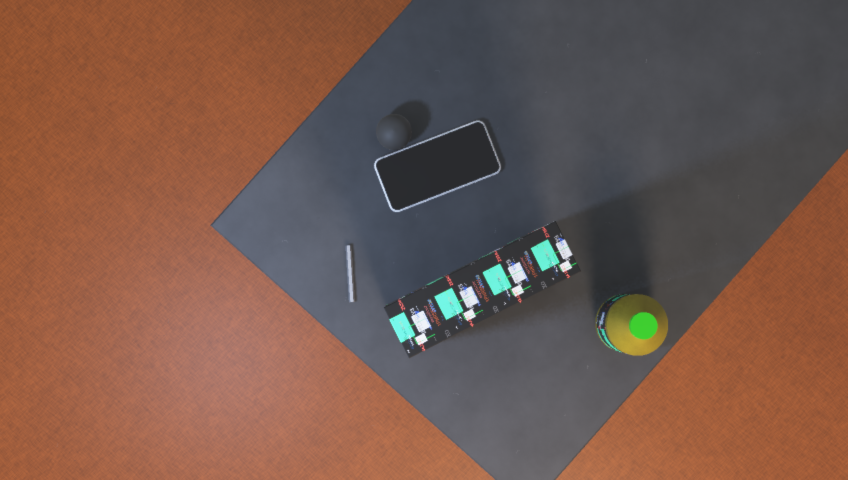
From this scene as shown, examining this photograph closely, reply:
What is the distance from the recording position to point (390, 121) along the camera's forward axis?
6.446ft

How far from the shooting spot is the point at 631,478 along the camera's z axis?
292.4cm

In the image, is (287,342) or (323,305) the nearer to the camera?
(323,305)

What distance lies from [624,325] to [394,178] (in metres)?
0.337

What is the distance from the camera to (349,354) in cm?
292.4

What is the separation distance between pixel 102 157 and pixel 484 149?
3.709ft

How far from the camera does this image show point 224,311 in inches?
115.10

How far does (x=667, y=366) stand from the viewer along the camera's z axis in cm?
293.1

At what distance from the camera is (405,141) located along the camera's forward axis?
197.2 centimetres

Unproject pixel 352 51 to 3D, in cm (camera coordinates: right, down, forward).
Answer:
(-12.6, -33.3, 294.0)

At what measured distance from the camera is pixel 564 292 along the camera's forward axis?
2.001 meters

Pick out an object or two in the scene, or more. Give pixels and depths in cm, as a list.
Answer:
- bottle (632, 324): 183.8 cm

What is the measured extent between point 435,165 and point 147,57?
1.091 meters

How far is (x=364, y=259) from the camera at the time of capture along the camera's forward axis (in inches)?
78.70

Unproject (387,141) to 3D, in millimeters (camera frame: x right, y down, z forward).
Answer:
(-43, -117, 1967)

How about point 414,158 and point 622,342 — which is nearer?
point 622,342

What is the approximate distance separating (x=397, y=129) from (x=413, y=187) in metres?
0.077

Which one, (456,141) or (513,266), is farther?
(456,141)
